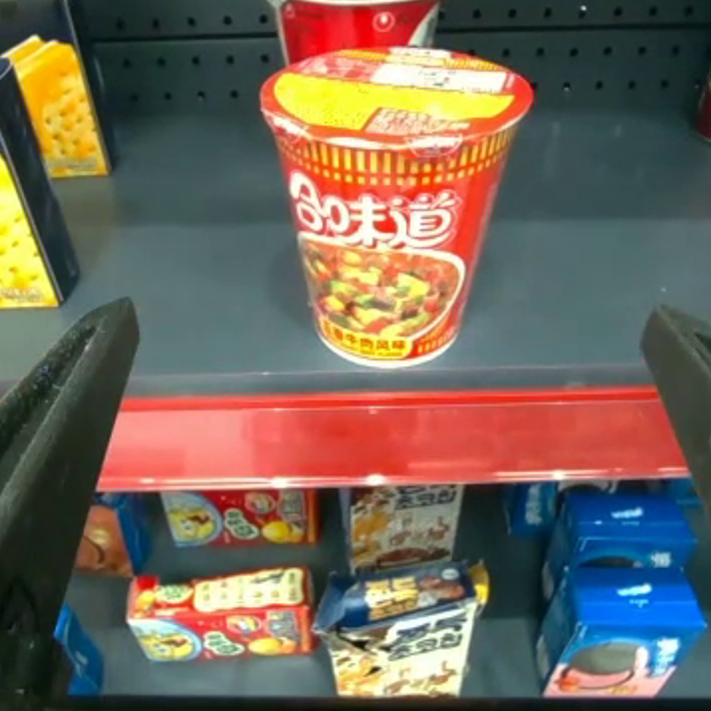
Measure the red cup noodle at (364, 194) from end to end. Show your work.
Real size: about 11.2 cm
Endpoints: (319, 334), (412, 48)
Apparent size = sqrt((412 - 319)^2 + (334 - 48)^2) = 301 px
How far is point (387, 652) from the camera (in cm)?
44.2
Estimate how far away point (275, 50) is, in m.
0.44
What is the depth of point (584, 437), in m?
0.26
